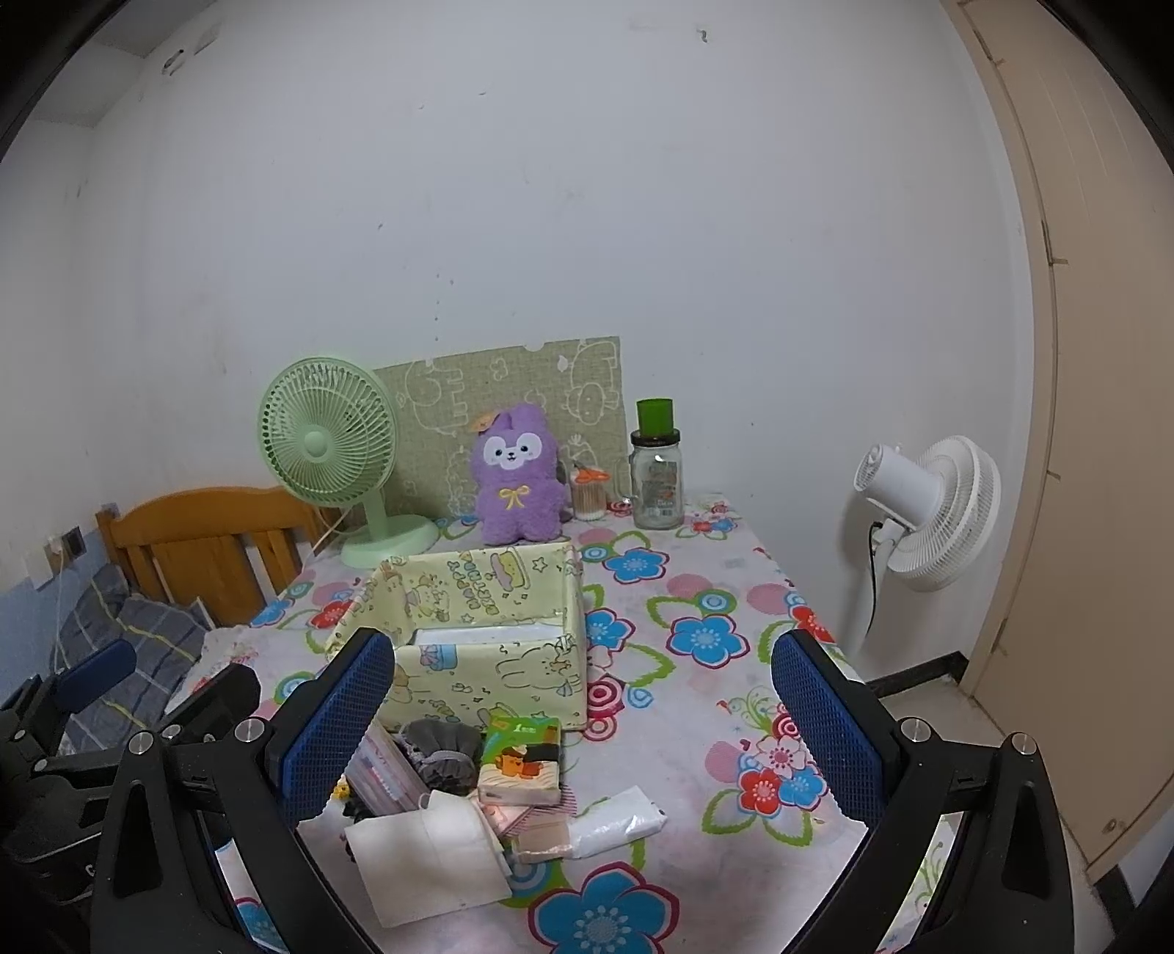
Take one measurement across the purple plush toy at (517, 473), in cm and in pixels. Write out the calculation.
Real size ≈ 12.7 cm
Opposite edges: (474, 479), (555, 469)
Size in pixels = √((555 − 474)² + (479 − 469)²) = 82 px
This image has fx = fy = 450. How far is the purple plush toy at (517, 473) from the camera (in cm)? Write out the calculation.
Depth = focal length × real size / size in pixels = 450 × 12.7 / 82 = 69.7 cm
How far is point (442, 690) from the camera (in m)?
0.301
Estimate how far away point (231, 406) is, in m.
0.706
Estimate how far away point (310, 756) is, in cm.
6.2
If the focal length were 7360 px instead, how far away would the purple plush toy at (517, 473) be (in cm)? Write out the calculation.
Depth = focal length × real size / size in pixels = 7360 × 12.7 / 82 = 1139.9 cm
